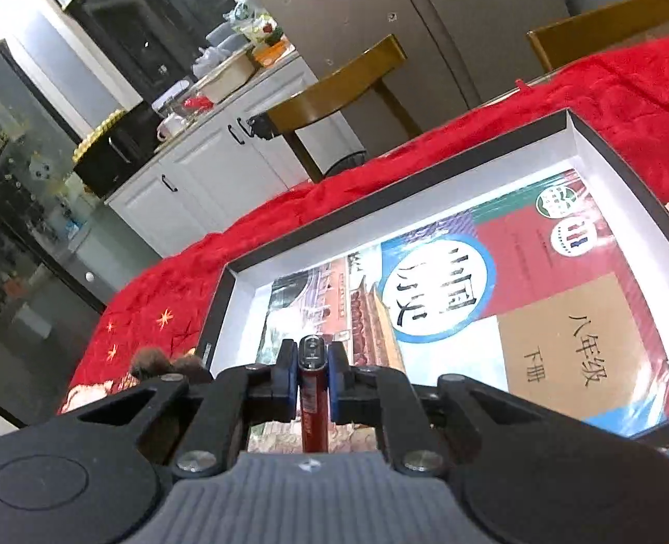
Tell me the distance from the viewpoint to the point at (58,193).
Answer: The point at (58,193) sits about 174.8 centimeters away.
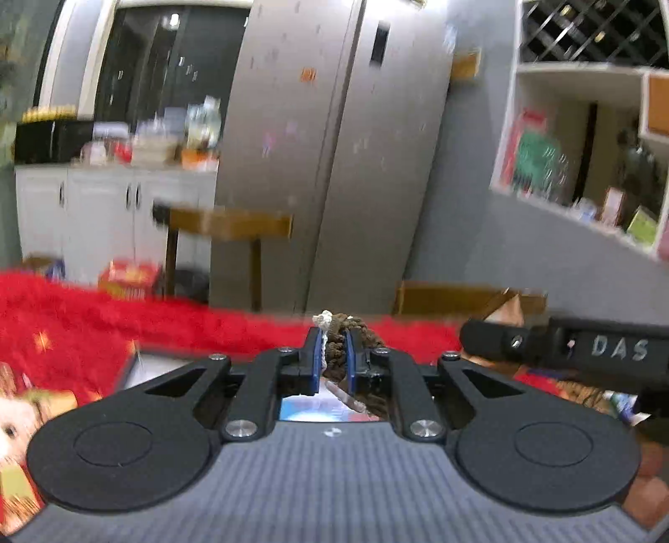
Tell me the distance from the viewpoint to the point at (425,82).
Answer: The point at (425,82) sits about 118.4 centimeters away.
